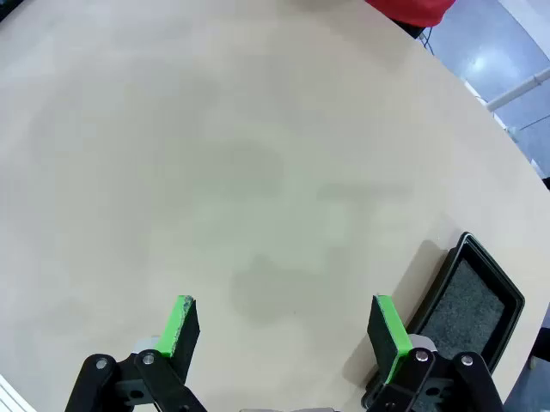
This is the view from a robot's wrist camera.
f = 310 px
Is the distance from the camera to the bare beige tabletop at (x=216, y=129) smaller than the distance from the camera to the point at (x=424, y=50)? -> Yes.
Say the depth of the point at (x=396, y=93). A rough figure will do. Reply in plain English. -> 12 inches.
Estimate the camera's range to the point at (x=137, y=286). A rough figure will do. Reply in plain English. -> About 9 inches from the camera.
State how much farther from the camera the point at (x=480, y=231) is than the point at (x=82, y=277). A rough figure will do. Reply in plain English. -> The point at (x=480, y=231) sits 3 inches further back.
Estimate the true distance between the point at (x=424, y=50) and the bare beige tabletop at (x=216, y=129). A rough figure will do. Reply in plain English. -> I'd say 11 inches.
